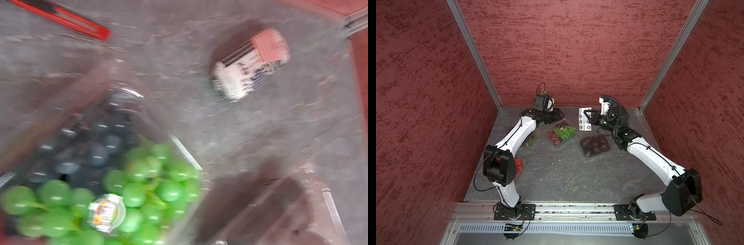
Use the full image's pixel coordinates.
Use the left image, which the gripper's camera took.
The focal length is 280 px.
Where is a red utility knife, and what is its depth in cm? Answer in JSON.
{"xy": [52, 12], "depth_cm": 27.8}
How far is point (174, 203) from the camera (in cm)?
25.4
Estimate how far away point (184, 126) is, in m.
0.359
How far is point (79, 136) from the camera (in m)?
0.222
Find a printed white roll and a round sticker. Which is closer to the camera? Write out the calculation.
Printed white roll: at (250, 64), depth ≈ 39.6 cm
Round sticker: at (107, 211), depth ≈ 20.4 cm
Comparison: 20.4 < 39.6
Answer: round sticker
